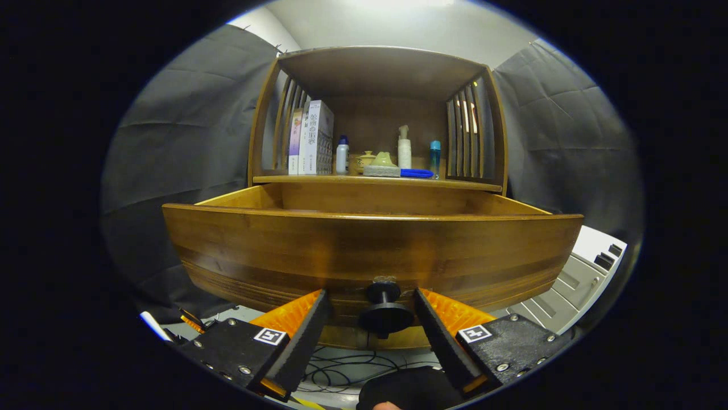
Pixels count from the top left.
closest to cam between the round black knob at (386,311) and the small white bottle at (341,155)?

The round black knob

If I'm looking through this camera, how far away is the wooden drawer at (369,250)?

0.131 m

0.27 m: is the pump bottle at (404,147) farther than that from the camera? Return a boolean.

True

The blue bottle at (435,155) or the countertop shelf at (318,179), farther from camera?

The blue bottle

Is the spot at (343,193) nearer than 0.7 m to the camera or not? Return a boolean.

True

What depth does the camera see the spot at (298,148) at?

0.474 m

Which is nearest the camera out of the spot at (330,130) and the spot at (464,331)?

The spot at (464,331)

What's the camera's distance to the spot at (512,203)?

0.255 m

